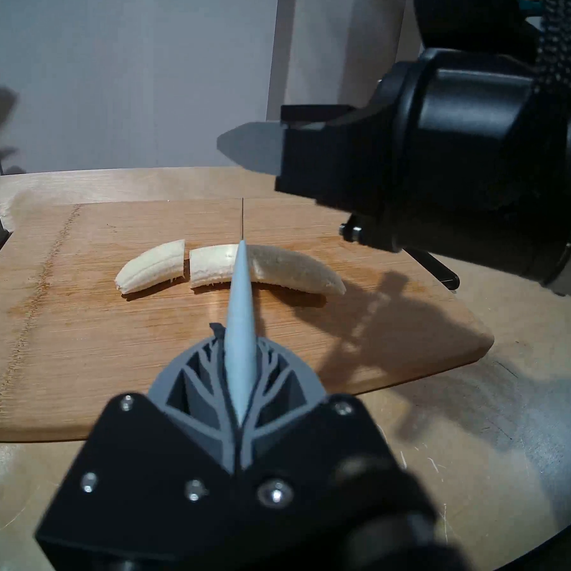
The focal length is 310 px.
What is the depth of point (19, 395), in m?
0.143
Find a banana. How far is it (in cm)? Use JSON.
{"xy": [161, 263], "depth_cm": 21.6}
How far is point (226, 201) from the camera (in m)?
0.365
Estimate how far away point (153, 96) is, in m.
1.363
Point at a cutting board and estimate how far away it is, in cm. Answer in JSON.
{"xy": [45, 340], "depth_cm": 17.5}
